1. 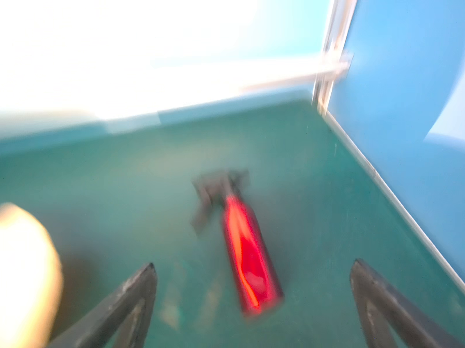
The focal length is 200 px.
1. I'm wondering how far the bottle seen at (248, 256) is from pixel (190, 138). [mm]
About 294 millimeters.
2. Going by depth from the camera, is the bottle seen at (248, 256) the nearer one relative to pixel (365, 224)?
Yes.
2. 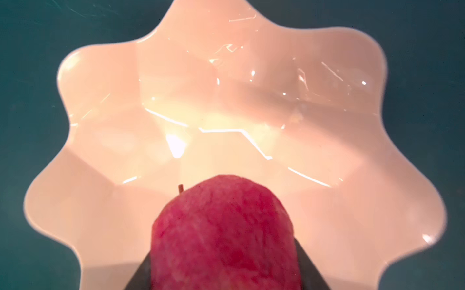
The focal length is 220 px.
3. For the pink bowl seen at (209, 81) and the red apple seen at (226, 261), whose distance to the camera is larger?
The pink bowl.
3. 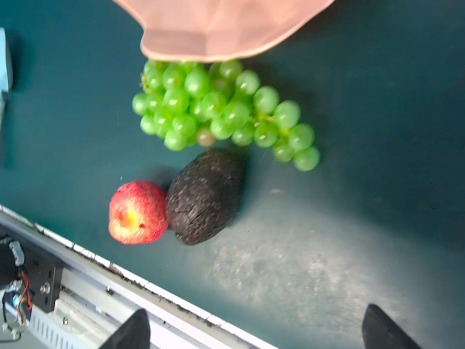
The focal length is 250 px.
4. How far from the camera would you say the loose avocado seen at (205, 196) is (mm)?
About 192 millimeters.
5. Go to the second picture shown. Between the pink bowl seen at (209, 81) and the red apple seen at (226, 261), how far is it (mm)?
About 128 millimeters.
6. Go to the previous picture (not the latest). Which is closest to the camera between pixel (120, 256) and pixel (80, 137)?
Pixel (80, 137).
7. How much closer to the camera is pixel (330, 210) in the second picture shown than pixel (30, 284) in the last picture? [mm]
178 millimeters.
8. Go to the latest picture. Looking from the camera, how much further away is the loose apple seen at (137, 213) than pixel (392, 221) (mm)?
About 56 millimeters.
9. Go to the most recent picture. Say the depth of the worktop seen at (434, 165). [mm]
About 166 millimeters.
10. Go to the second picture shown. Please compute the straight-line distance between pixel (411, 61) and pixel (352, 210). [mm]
About 124 millimeters.
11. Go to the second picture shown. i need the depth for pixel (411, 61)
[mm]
About 186 millimeters.
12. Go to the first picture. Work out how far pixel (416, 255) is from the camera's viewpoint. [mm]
About 248 millimeters.
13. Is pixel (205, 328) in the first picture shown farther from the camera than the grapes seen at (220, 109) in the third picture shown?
Yes.
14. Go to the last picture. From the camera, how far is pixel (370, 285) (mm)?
About 181 millimeters.
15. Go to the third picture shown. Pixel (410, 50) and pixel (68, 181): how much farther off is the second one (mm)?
About 170 millimeters.
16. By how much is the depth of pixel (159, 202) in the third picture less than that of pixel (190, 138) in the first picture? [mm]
205 millimeters.
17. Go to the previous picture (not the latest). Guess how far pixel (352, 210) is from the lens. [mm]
About 165 millimeters.
